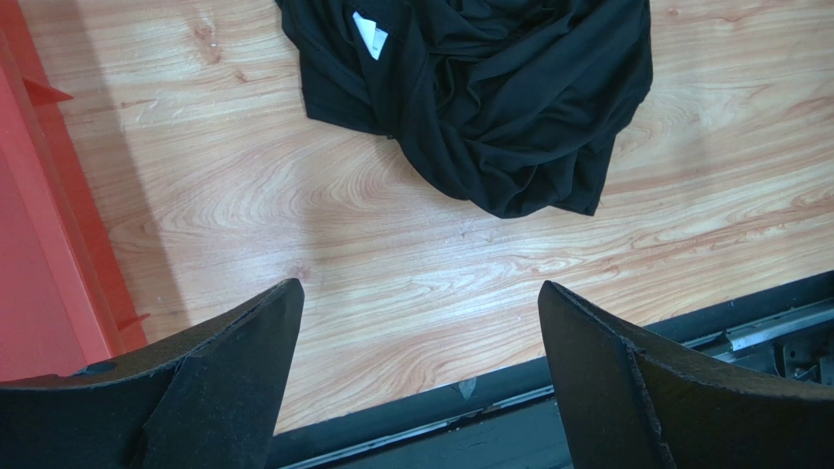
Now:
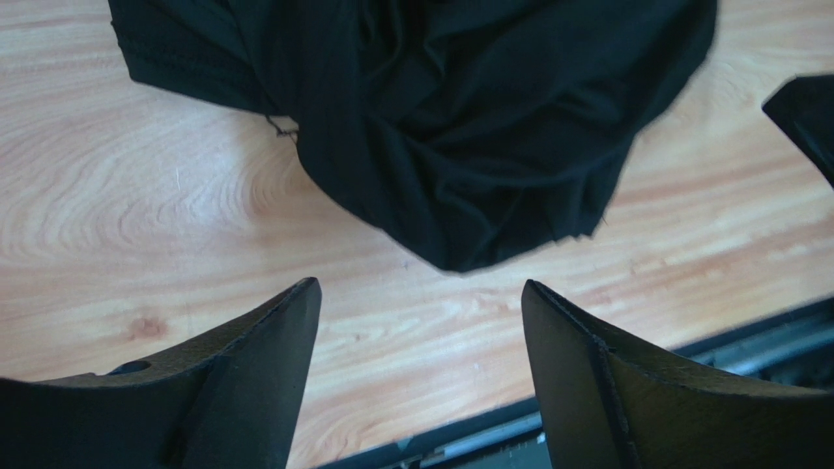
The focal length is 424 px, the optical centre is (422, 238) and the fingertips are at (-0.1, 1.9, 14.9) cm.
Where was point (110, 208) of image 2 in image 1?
[286, 192]
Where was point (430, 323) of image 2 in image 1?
[482, 279]
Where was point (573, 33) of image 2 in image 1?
[550, 72]
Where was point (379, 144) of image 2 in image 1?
[447, 137]
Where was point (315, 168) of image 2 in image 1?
[411, 154]
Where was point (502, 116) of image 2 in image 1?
[516, 122]
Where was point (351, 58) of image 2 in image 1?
[430, 92]
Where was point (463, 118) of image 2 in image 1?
[493, 127]
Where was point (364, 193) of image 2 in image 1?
[440, 163]
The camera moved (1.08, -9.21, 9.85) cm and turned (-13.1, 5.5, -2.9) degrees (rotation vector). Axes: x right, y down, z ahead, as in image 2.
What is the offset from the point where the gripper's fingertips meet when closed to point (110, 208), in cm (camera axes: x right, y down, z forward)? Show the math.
Match in image 1: (286, 192)
Lens distortion: small
Without the rotation = (286, 192) rotated by (13.1, -5.5, 2.9) degrees = (236, 77)
Disparity in y = 77 - 208 = -131 px
Pixels from centre = 77 - 238 = -161 px
Depth = (focal length × move down - pixels from centre × move ahead) / disparity = (424 × (-9.21) - (-161) × 9.85) / (-131) = (-3905.04 - (-1585.85)) / (-131) = -2319.19 / (-131) = 17.7 cm
Right of the camera ≈ -13.2 cm
Down from the camera ≈ -1.3 cm
Offset = (right, down, depth) - fingertips = (-13.2, -1.3, 17.7) - (-0.1, 1.9, 14.9) = (-13.1, -3.2, 2.8) cm
Between the fingers? no
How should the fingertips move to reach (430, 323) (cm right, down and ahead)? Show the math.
Match in image 1: (482, 279)
Lens distortion: small
Without the rotation = (482, 279) rotated by (13.1, -5.5, 2.9) degrees = (441, 184)
Disparity in y = 184 - 323 = -139 px
Pixels from centre = 184 - 238 = -54 px
Depth = (focal length × move down - pixels from centre × move ahead) / disparity = (424 × (-9.21) - (-54) × 9.85) / (-139) = (-3905.04 - (-531.9)) / (-139) = -3373.14 / (-139) = 24.3 cm
Right of the camera = (x - centre x) × depth / focal length = (430 - 422) × 24.3 / 424 = 0.5 cm
Down from the camera = (y - centre y) × depth / focal length = (323 - 238) × 24.3 / 424 = 4.9 cm
Offset = (right, down, depth) - fingertips = (0.5, 4.9, 24.3) - (-0.1, 1.9, 14.9) = (0.6, 3.0, 9.4) cm
Between the fingers? no
